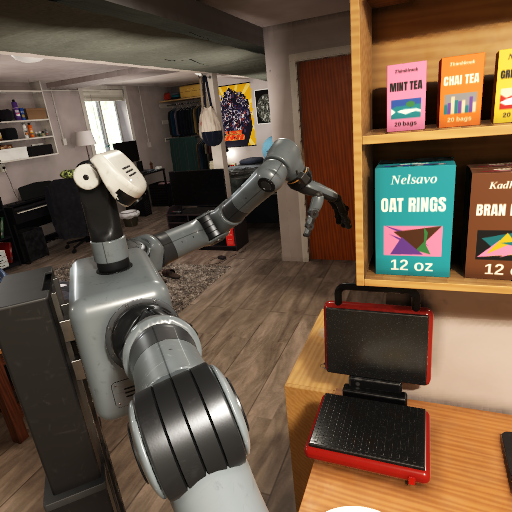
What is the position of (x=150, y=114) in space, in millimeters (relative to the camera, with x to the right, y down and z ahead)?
(-2210, -2964, 8481)

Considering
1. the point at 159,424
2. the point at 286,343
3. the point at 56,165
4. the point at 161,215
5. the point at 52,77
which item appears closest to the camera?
the point at 159,424

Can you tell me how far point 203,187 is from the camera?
5.19m

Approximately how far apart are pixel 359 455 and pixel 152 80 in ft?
25.20

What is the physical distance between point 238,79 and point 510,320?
22.935 feet

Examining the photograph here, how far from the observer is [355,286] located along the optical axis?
3.720 ft

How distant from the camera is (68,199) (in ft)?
18.08

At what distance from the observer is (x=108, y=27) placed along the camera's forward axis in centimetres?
221.8

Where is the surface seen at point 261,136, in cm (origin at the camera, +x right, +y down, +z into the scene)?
(10.0, -216.9, 734.9)

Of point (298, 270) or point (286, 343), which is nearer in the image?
point (286, 343)

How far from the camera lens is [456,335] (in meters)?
1.11

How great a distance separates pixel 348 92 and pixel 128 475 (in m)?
3.53

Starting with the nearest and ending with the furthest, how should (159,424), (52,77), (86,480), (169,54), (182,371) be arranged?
1. (159,424)
2. (182,371)
3. (86,480)
4. (169,54)
5. (52,77)

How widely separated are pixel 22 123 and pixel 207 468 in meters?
6.51

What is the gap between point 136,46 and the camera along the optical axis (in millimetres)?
2716

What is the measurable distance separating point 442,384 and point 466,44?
2.923 ft

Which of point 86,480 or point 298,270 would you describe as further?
point 298,270

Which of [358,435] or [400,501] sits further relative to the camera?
[358,435]

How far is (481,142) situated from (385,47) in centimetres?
31.1

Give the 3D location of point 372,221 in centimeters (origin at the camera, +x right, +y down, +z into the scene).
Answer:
(30.7, -9.1, 106.9)

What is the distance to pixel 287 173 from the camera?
0.95 meters

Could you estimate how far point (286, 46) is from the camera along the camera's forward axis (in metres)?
3.82

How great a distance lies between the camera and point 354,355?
3.851 ft
